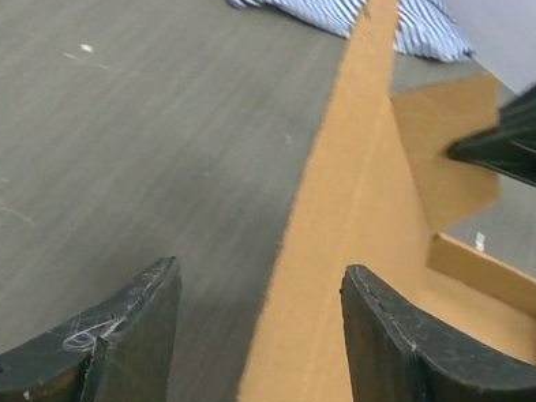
Relative to the jaws, the side-to-side position of the cardboard located at x=379, y=188 is 6.5cm right.
Ignoring sideways offset, the cardboard located at x=379, y=188 is ahead of the fingertips along the gripper's axis by 11.0cm.
